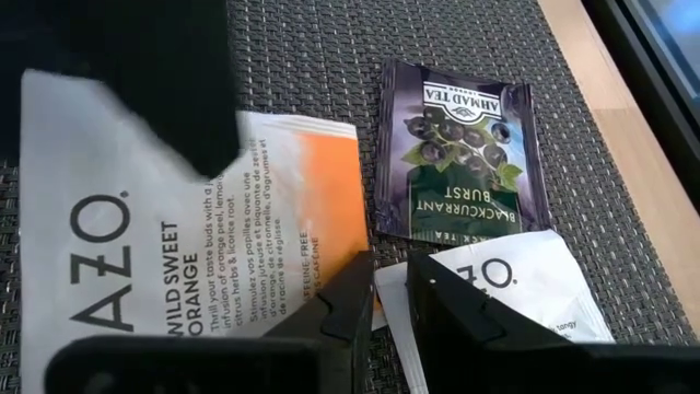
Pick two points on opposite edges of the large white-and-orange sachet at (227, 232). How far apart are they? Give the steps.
Actual size: about 9.2 cm
Edges: (20, 232), (365, 232)
Size in pixels = 365 - 20 = 345 px
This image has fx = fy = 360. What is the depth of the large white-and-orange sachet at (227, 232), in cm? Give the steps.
Distance from the camera = focal length * actual size / size in pixels = 360 * 9.2 / 345 = 9.6 cm
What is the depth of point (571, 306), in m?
0.11
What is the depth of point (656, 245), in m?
0.14
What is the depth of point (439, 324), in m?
0.07
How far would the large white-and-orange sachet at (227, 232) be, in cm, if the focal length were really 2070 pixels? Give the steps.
Distance from the camera = focal length * actual size / size in pixels = 2070 * 9.2 / 345 = 55.2 cm
